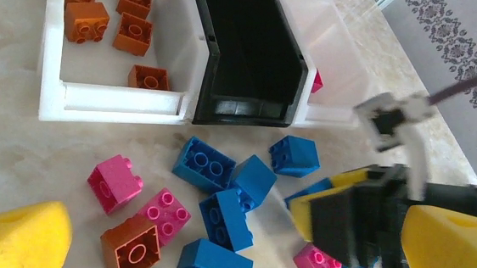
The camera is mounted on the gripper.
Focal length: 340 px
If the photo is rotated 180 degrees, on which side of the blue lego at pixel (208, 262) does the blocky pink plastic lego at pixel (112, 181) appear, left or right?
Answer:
Right.
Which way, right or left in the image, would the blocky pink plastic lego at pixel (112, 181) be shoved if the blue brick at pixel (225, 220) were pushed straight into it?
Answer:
Left.
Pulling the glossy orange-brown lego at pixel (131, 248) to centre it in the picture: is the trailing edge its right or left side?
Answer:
Left.
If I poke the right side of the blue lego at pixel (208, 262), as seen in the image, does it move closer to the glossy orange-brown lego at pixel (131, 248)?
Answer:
Yes.
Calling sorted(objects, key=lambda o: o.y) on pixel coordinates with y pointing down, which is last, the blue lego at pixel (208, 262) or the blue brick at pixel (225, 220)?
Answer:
The blue lego.
